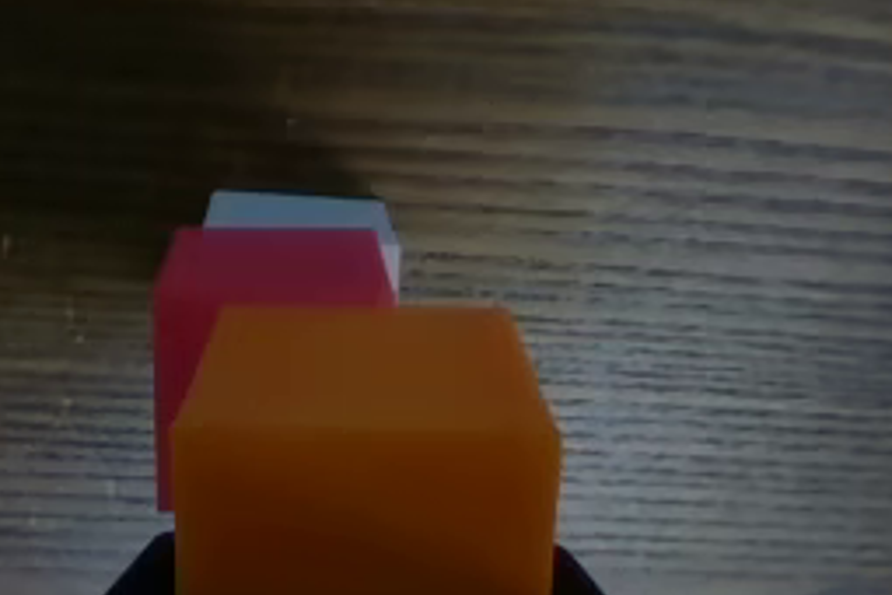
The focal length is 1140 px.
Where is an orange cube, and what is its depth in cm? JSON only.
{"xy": [365, 432], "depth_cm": 8.1}
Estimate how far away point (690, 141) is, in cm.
17.1
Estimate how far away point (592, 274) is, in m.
0.175
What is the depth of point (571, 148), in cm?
17.1
